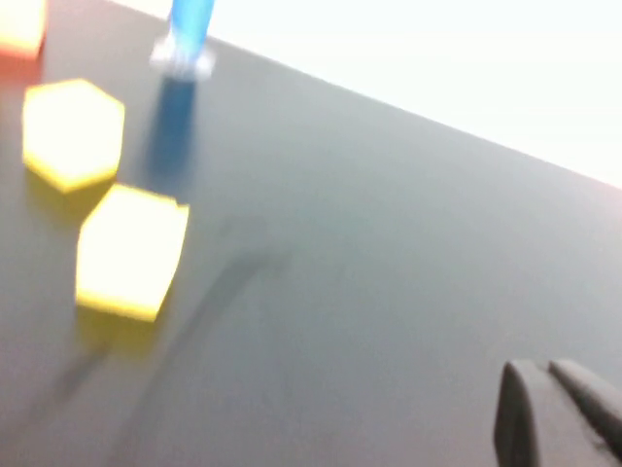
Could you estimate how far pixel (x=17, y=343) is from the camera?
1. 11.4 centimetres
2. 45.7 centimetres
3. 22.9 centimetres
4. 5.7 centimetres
3
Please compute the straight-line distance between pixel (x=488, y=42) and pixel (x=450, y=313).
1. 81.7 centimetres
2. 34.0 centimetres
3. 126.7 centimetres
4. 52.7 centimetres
2
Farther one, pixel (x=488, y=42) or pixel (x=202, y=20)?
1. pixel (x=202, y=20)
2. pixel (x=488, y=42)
2
